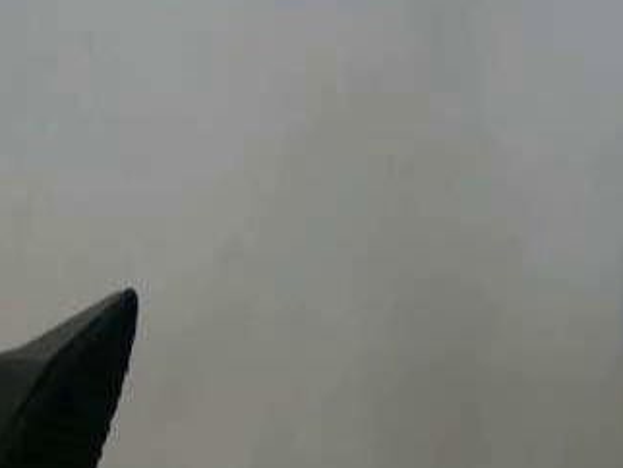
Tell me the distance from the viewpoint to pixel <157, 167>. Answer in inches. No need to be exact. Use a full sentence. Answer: The camera sees pixel <157, 167> at a depth of 20in.
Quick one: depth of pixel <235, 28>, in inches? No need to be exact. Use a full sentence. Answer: Pixel <235, 28> has a depth from the camera of 20in.
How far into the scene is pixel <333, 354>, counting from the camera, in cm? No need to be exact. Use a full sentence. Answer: The camera sees pixel <333, 354> at a depth of 51cm.
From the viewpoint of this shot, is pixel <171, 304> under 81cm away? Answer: Yes.
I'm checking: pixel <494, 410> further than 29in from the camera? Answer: No.
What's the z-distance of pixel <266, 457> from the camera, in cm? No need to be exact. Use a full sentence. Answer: The range from the camera to pixel <266, 457> is 52cm.
